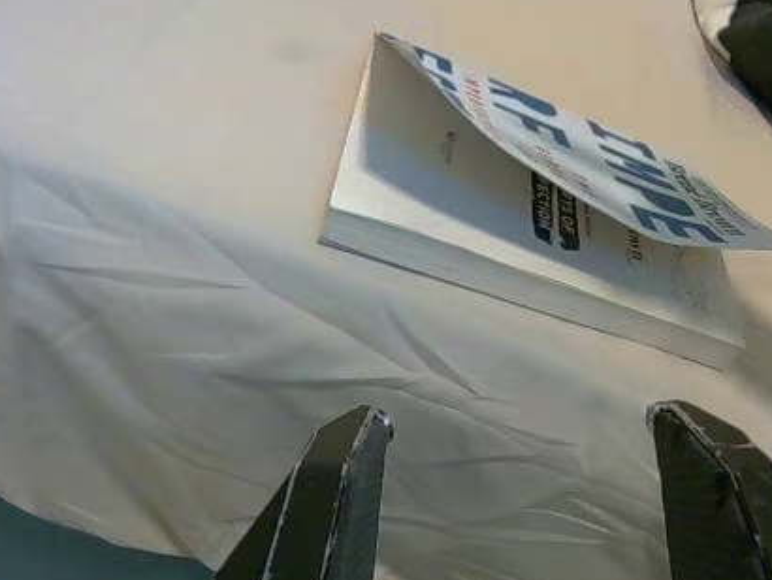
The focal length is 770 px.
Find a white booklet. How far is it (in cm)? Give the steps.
Location: (499, 193)
Edge pixels: (348, 136), (720, 256)
Size in the image = sqrt((720 - 348)^2 + (256 - 136)^2) = 391 px
Actual size: about 17.9 cm
Depth = focal length * actual size / size in the image = 770 * 17.9 / 391 = 35.3 cm
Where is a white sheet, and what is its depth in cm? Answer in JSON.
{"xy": [110, 322], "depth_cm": 29.5}
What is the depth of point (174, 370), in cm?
30.3
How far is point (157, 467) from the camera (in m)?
0.343
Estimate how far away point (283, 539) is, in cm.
7.9
